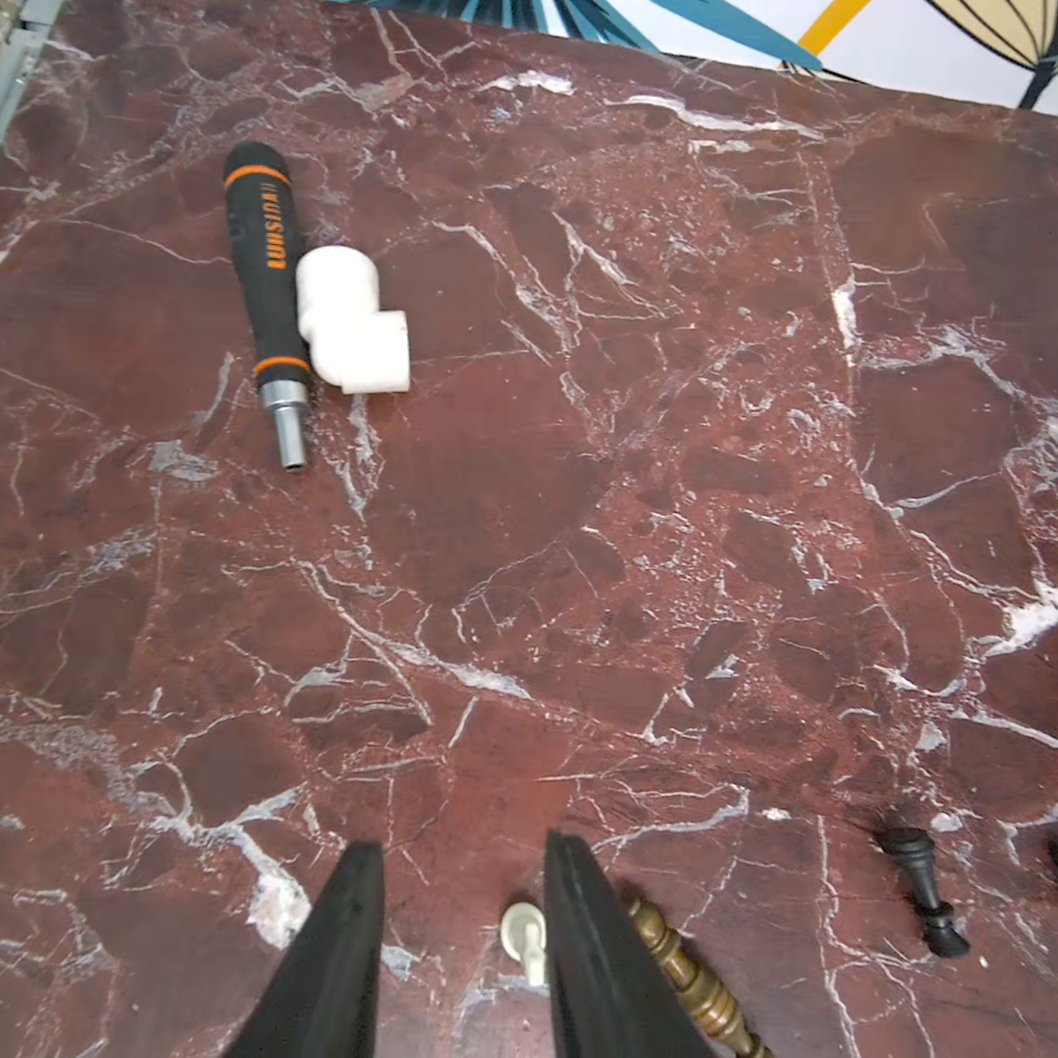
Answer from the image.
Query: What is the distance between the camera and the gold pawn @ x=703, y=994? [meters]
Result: 0.215 m.
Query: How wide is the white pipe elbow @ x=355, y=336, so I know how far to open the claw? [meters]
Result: 0.048 m.
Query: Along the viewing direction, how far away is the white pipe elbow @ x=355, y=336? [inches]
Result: 10.3 in.
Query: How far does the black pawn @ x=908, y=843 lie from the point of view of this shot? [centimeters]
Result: 23.2 cm.
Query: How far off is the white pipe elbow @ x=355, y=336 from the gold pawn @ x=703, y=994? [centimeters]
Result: 27.7 cm.
